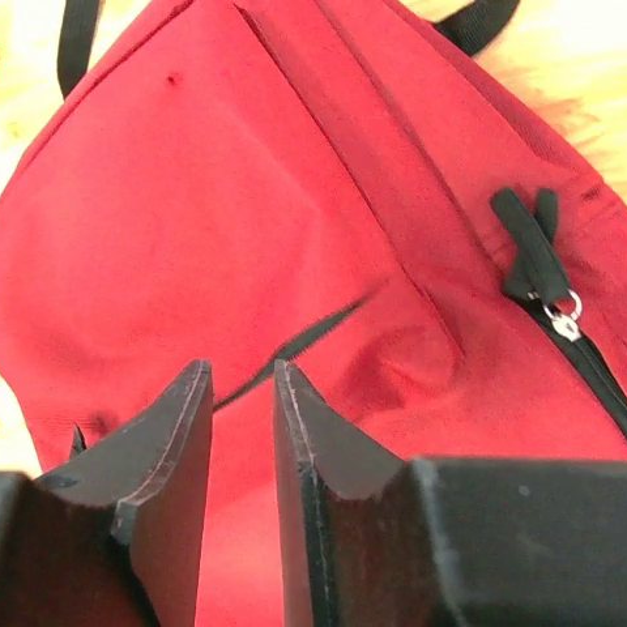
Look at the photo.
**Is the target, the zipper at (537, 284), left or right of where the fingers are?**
right

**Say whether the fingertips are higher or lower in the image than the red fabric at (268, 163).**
lower

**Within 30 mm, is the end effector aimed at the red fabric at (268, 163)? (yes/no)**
yes

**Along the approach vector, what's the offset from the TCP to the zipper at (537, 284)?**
55 mm

